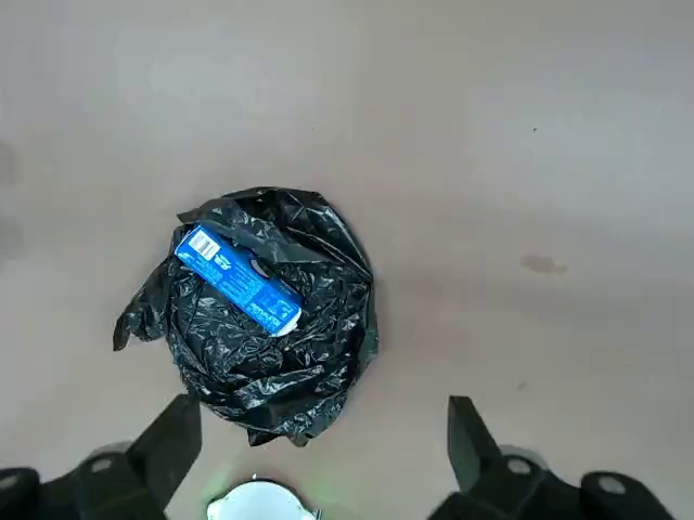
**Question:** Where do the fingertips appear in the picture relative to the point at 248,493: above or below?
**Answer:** above

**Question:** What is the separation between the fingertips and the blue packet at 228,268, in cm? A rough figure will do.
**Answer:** ~43 centimetres

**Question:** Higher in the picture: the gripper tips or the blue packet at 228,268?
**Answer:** the blue packet at 228,268

